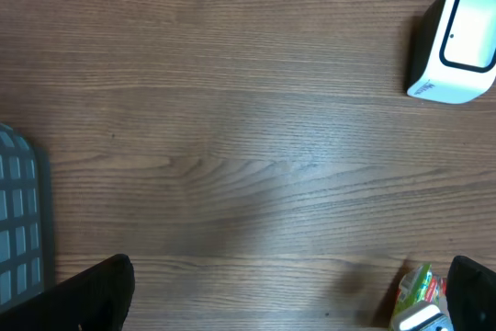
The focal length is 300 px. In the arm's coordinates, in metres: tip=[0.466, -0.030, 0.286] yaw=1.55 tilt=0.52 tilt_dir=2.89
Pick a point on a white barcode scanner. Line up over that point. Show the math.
White barcode scanner: pixel (467, 26)
Where the gripper would land: (256, 203)
Error right in the image ≈ 0.234 m
Error up in the image ≈ 0.208 m
Image right, in the arm's axes = (cos(yaw), sin(yaw)) = (cos(1.55), sin(1.55)) = (0.021, 1.000)
Image up, in the arm's axes = (-sin(yaw), cos(yaw)) = (-1.000, 0.021)
Move = error right × image right + error up × image up = 0.234 × (0.021, 1.000) + 0.208 × (-1.000, 0.021) = (-0.203, 0.238) m
Target = tip + move = (0.466, -0.030) + (-0.203, 0.238) = (0.263, 0.208) m
Length of the move = √((-0.203)² + 0.238²) = 0.313 m
Already lined up (within 0.02 m)? 0.313 ≥ 0.02, so no
